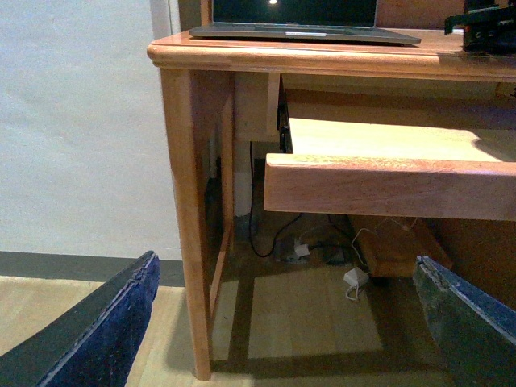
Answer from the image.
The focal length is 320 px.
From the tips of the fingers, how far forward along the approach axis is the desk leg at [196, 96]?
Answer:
Still 36.5 cm.
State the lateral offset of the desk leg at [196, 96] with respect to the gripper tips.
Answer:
About 9.1 cm to the left.
